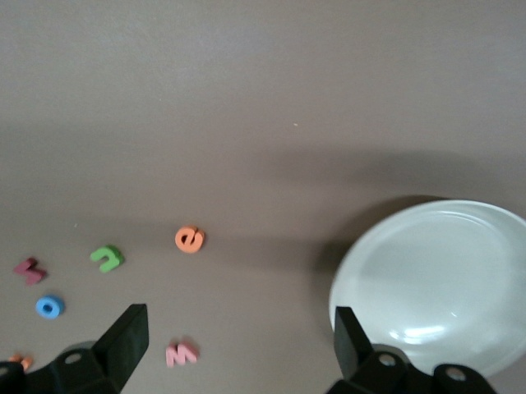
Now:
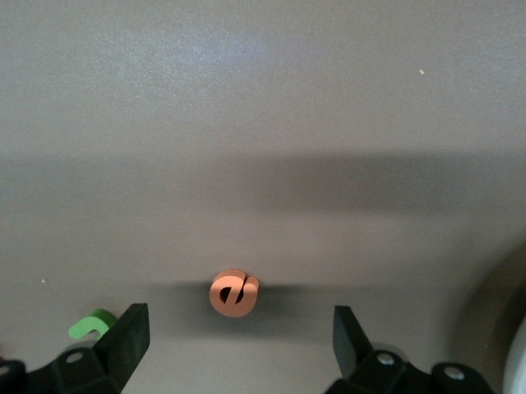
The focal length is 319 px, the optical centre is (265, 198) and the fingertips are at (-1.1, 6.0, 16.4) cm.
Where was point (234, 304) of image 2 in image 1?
[189, 244]
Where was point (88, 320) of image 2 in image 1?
[102, 250]
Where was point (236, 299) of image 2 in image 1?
[191, 241]
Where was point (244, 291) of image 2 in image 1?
[195, 236]
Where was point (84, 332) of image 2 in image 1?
[100, 257]
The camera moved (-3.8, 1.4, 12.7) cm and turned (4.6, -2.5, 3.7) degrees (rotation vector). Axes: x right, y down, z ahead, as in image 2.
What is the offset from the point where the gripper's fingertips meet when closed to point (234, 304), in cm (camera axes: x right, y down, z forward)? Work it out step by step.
In image 1: (189, 244)
Lens distortion: small
Corrected for the turn = (189, 244) rotated by (-4.6, 2.5, -3.7) degrees = (206, 274)
Parallax in y = 274 - 304 = -30 px
Pixels from centre = 274 - 198 = 76 px
Depth = (focal length * move down - pixels from centre * move ahead) / parallax = (319 * 1.4 - 76 * 12.7) / (-30) = (446.6 - 965.2) / (-30) = -518.6 / (-30) = 17.3 cm
Right of the camera = (x - centre x) * depth / focal length = (234 - 265) * 17.3 / 319 = -1.7 cm
Down from the camera = (y - centre y) * depth / focal length = (304 - 198) * 17.3 / 319 = 5.7 cm
Offset = (right, down, depth) - fingertips = (-1.7, 5.7, 17.3) - (-1.1, 6.0, 16.4) = (-0.6, -0.3, 0.9) cm
Would the fingertips close on that exact spot? maybe
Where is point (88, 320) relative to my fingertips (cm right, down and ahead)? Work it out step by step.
In image 1: (102, 250)
Lens distortion: small
Corrected for the turn = (102, 250) rotated by (-4.6, 2.5, -3.7) degrees = (121, 285)
Parallax in y = 285 - 320 = -35 px
Pixels from centre = 285 - 198 = 87 px
Depth = (focal length * move down - pixels from centre * move ahead) / parallax = (319 * 1.4 - 87 * 12.7) / (-35) = (446.6 - 1104.9) / (-35) = -658.3 / (-35) = 18.8 cm
Right of the camera ~ -10.6 cm
Down from the camera ~ 7.3 cm
Offset = (right, down, depth) - fingertips = (-10.6, 7.3, 18.8) - (-1.1, 6.0, 16.4) = (-9.5, 1.3, 2.4) cm
Would the fingertips close on that exact spot? no
